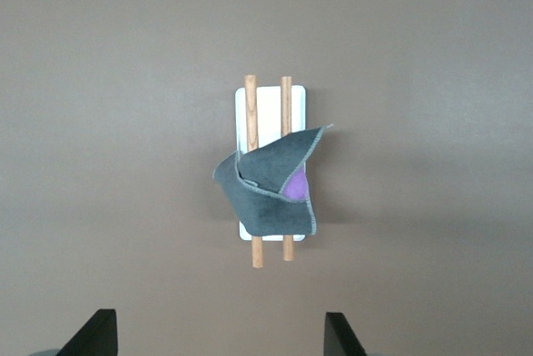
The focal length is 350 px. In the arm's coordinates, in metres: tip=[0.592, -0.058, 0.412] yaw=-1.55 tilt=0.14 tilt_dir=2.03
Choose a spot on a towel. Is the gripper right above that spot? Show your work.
Towel: pixel (269, 190)
Where the gripper would land: (264, 216)
Gap right in the image ≈ 0.005 m
Gap up in the image ≈ 0.031 m
Image right, in the arm's axes = (cos(yaw), sin(yaw)) = (cos(-1.55), sin(-1.55)) = (0.021, -1.000)
Image up, in the arm's axes = (-sin(yaw), cos(yaw)) = (1.000, 0.021)
Move = gap right × image right + gap up × image up = 0.005 × (0.021, -1.000) + 0.031 × (1.000, 0.021) = (0.031, -0.004) m
Goal = tip + move = (0.592, -0.058) + (0.031, -0.004) = (0.623, -0.062) m
Length of the move = √(0.031² + (-0.004)²) = 0.031 m
Lined up (within 0.02 m)? 0.031 ≥ 0.02, so no
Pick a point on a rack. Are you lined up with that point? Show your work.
Rack: pixel (269, 99)
Where the gripper would land: (264, 216)
Gap right in the image ≈ -0.002 m
Gap up in the image ≈ 0.156 m
Image right, in the arm's axes = (cos(yaw), sin(yaw)) = (cos(-1.55), sin(-1.55)) = (0.021, -1.000)
Image up, in the arm's axes = (-sin(yaw), cos(yaw)) = (1.000, 0.021)
Move = gap right × image right + gap up × image up = -0.002 × (0.021, -1.000) + 0.156 × (1.000, 0.021) = (0.156, 0.005) m
Goal = tip + move = (0.592, -0.058) + (0.156, 0.005) = (0.748, -0.053) m
Length of the move = √(0.156² + 0.005²) = 0.156 m
Lined up (within 0.02 m)? 0.156 ≥ 0.02, so no
